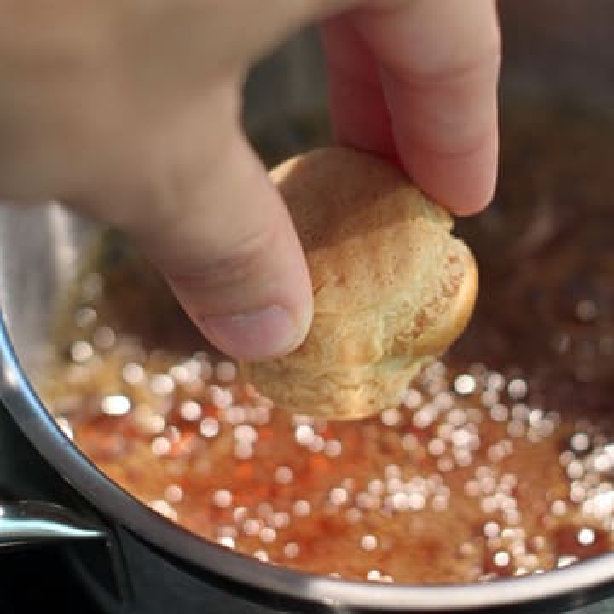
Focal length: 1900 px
1. Compute the depth of the golden brown pastry seen at (x=365, y=287) in camera coordinates. [cm]
about 31.7 cm
2. What would the golden brown pastry seen at (x=365, y=287) measure tip to tip in cm?
about 4.4 cm
